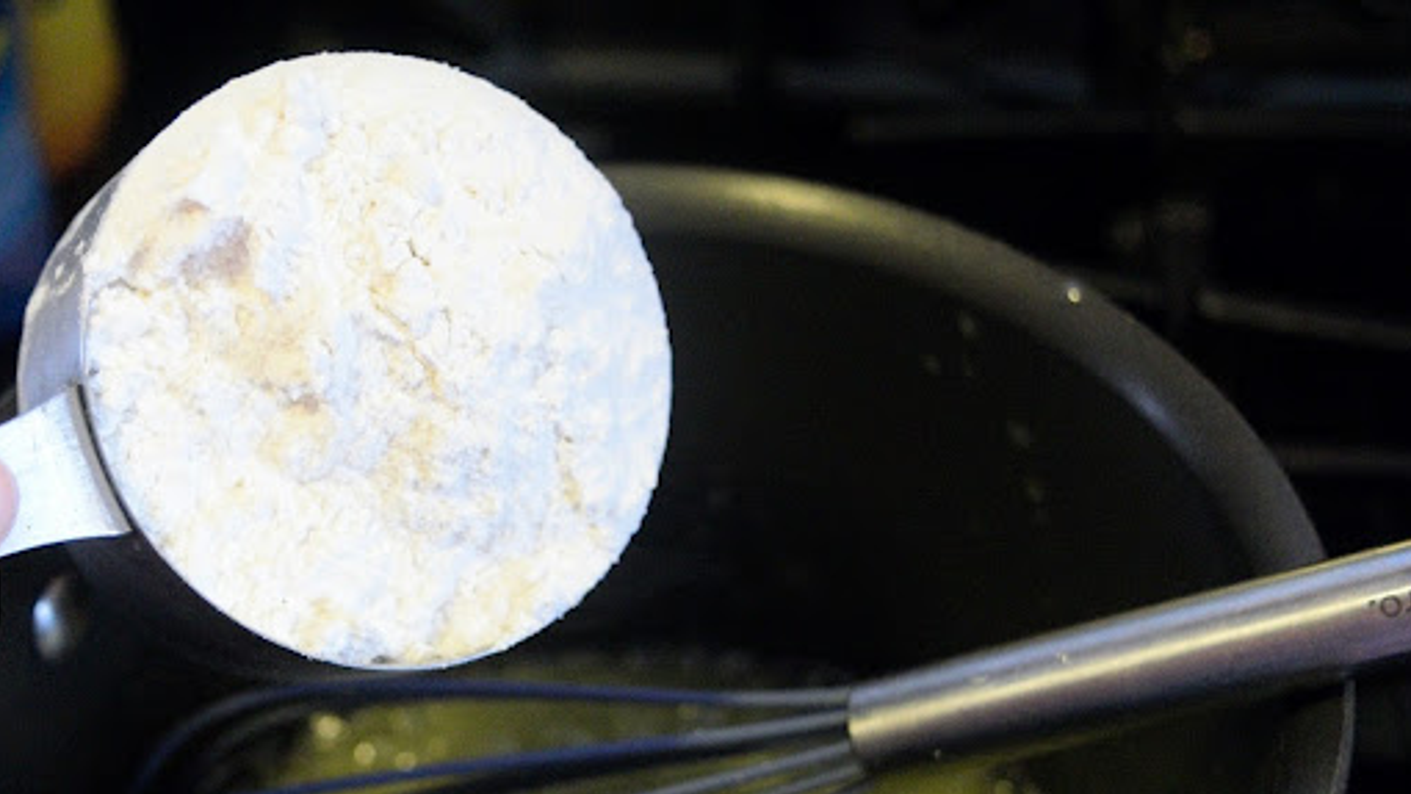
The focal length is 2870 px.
Q1. If I'm looking through this camera, how far away is the measuring cup handle at (53, 477), in centimeters?
A1. 33.3 cm

Q2. What's the camera depth reading for the white flour at (374, 358), in centimeters?
A2. 35.4 cm

Q3. What distance separates pixel (325, 385) from the camera, in centimeters?
A3. 34.9 cm

